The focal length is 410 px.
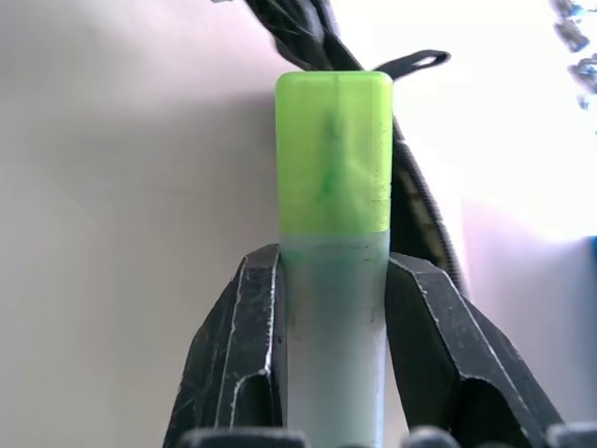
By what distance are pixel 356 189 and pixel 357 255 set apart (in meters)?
0.014

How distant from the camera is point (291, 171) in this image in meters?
0.089

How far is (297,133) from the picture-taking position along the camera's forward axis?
8.7cm

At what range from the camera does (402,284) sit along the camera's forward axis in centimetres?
8.6

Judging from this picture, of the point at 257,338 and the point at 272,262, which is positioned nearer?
the point at 257,338

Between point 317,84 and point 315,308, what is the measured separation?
48 millimetres

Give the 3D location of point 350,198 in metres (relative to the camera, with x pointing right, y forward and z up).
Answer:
(0.011, 0.087, 0.005)

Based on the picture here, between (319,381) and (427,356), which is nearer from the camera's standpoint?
(427,356)

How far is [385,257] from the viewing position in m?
0.092

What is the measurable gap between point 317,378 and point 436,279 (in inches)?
1.43

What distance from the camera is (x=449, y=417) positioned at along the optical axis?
0.202 ft

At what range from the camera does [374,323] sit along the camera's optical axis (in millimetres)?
93

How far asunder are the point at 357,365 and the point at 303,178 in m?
0.044

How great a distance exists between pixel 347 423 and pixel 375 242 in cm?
4.4

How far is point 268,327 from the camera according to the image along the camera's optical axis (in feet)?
0.212

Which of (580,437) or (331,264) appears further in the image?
(331,264)

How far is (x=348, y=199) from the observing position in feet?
0.285

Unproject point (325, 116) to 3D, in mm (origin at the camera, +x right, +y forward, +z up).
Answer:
(6, 85, 22)

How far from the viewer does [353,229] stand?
8.8 cm

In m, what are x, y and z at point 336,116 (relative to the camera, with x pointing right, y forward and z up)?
(0.008, 0.085, 0.022)

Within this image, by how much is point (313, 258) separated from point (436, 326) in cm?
3.2
